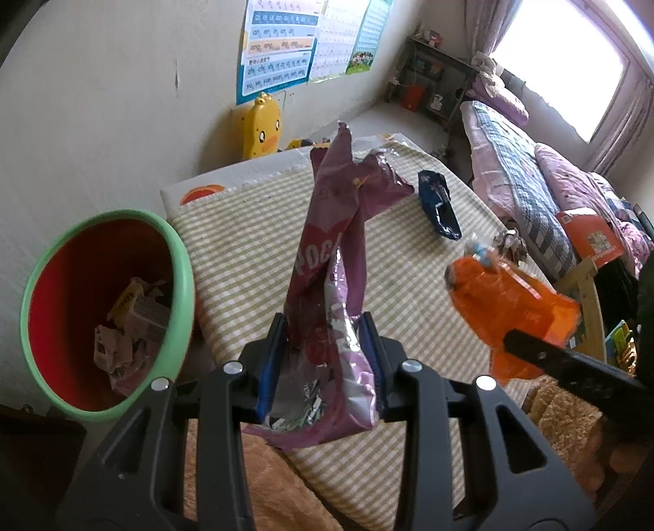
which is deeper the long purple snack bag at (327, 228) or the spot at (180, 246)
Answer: The spot at (180, 246).
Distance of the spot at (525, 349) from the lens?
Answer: About 12.6 cm.
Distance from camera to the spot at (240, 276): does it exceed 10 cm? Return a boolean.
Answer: True
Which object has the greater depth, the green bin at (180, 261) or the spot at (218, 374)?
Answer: The green bin at (180, 261).
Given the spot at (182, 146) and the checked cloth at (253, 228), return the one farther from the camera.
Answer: The spot at (182, 146).
